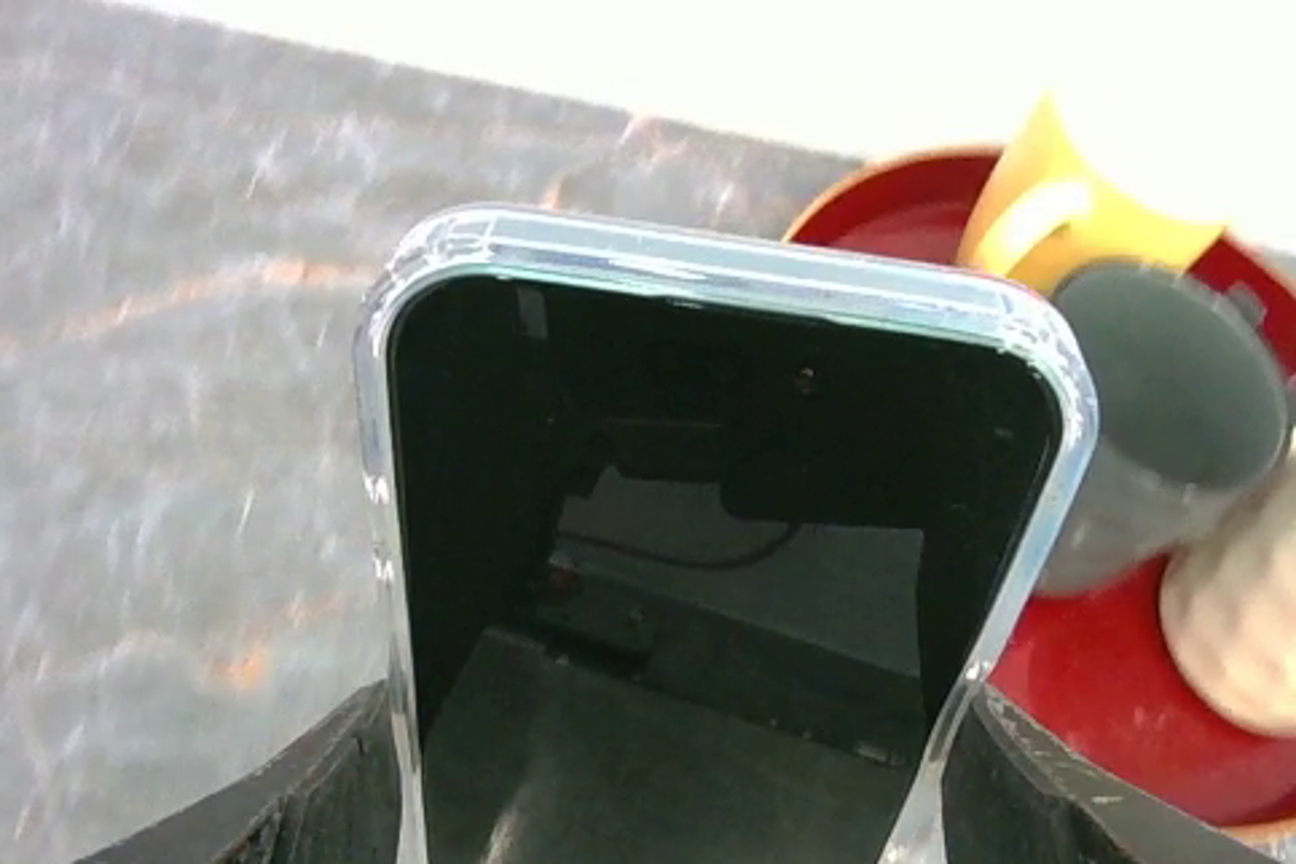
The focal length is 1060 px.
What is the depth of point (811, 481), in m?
0.113
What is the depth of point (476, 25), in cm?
43.9
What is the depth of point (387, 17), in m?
0.431
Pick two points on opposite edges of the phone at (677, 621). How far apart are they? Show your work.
Actual span ≈ 7.4 cm
Edges: (383, 585), (990, 661)
Span in pixels = √((990 − 383)² + (661 − 585)²) = 612 px
